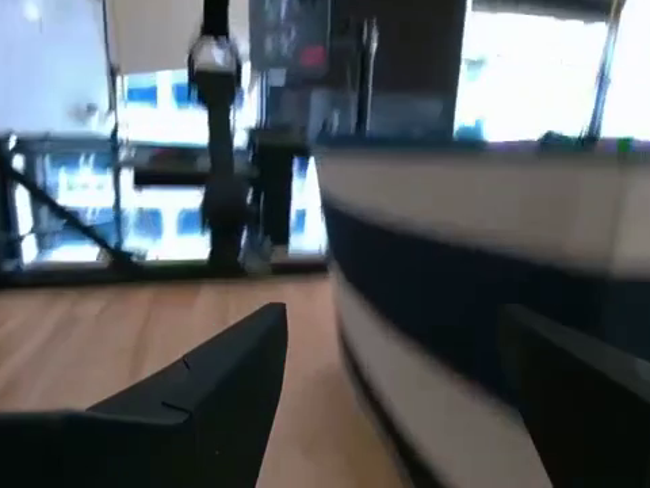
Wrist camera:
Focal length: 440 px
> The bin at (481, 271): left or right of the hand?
right
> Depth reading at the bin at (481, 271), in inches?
6.3
